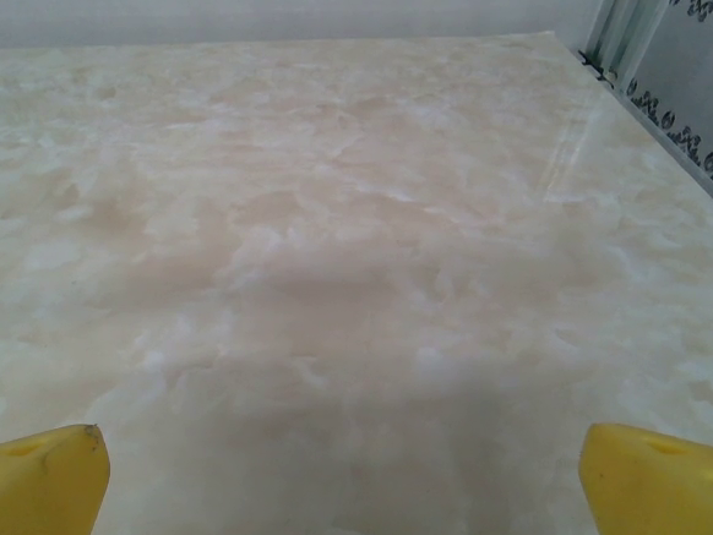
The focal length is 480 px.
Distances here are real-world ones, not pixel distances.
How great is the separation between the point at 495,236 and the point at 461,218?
0.069ft

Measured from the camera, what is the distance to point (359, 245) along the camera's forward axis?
245 mm

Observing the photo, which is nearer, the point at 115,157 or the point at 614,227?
the point at 614,227

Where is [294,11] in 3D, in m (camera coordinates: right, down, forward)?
(-0.053, -0.218, 0.407)

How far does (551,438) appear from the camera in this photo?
180 millimetres

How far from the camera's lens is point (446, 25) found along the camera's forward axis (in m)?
0.43

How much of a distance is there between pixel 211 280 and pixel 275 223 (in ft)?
0.16

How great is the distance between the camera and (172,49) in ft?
1.28

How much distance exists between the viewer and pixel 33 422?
174mm

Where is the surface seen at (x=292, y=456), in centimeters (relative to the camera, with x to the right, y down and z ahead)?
(-2.3, 6.7, 17.1)

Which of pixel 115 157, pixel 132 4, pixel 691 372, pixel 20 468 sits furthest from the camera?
pixel 132 4

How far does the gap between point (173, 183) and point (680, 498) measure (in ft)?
0.87

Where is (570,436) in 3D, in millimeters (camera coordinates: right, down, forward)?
(80, 63, 181)

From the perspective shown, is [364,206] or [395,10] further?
[395,10]

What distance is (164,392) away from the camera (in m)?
0.18

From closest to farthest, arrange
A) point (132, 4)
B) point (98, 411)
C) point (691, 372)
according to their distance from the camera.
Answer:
1. point (98, 411)
2. point (691, 372)
3. point (132, 4)

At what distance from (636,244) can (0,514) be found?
27.6cm

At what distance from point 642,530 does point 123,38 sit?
1.550ft

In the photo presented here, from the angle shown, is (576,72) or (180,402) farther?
(576,72)

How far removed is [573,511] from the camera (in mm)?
163

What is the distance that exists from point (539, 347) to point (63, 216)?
0.25 metres

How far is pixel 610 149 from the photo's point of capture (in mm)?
313

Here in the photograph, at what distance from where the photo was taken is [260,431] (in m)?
0.18
